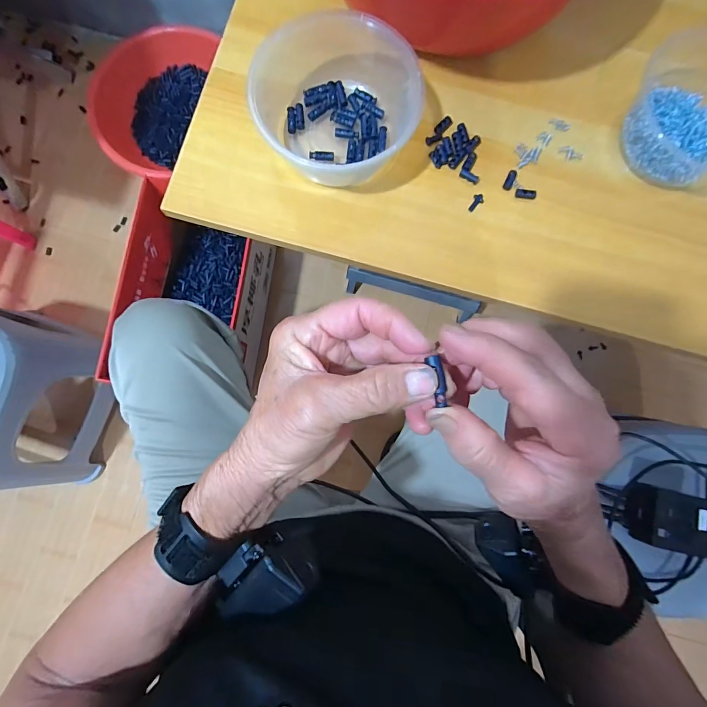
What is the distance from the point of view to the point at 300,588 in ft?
0.687

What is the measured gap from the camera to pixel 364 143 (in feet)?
1.168

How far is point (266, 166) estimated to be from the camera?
360 millimetres

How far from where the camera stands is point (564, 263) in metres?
0.367

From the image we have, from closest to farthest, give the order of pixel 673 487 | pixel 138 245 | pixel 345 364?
pixel 345 364 < pixel 673 487 < pixel 138 245

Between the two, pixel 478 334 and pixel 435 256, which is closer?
pixel 478 334

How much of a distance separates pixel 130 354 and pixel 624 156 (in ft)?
1.734

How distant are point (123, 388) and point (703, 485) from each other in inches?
29.93

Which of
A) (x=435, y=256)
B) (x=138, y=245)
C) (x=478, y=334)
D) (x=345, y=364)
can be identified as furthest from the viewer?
(x=138, y=245)

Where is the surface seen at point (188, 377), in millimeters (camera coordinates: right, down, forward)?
(-170, 25, 385)

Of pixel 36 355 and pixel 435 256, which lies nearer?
pixel 435 256

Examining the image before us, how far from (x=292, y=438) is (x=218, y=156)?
31.6 centimetres

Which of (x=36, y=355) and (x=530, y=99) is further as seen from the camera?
(x=36, y=355)

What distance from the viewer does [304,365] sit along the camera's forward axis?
0.189 metres

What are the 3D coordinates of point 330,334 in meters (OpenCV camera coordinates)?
(-0.012, -0.010, 0.193)

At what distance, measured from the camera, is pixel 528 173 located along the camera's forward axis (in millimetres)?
369

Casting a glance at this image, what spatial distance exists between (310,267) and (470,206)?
1.800 ft

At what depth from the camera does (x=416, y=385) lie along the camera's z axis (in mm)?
175

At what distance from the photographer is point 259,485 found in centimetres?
19.7

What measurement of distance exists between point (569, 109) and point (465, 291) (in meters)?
0.220

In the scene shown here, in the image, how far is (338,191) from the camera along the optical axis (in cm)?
35.5

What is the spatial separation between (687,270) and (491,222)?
196 mm

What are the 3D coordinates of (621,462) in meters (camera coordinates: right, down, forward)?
(0.390, 0.158, 0.542)
